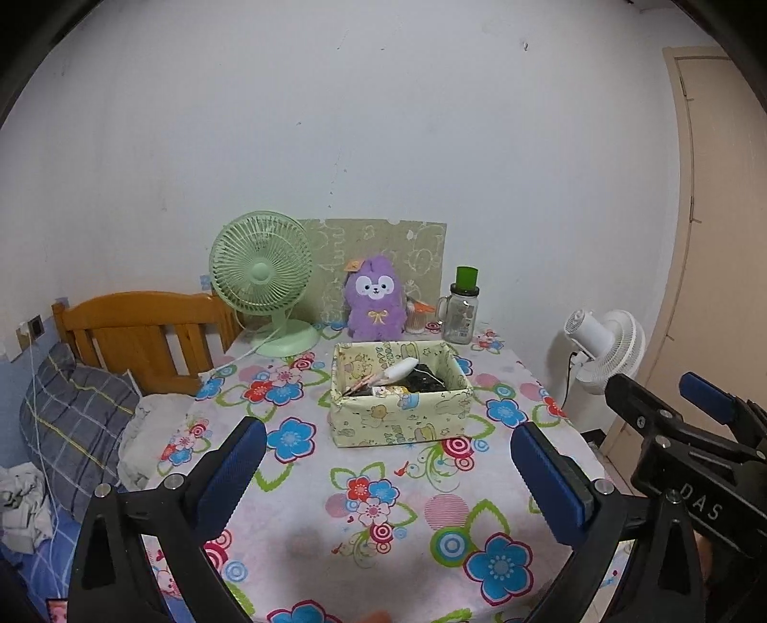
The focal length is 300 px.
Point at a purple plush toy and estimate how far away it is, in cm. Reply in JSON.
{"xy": [374, 305], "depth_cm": 68.8}
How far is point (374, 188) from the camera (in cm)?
67.4
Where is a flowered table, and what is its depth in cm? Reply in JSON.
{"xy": [384, 518], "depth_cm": 31.3}
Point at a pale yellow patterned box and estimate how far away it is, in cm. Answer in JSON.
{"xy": [400, 412], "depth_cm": 38.9}
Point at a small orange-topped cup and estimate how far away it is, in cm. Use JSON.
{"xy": [416, 319], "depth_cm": 76.1}
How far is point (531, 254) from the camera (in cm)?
78.7
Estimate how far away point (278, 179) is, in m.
0.63
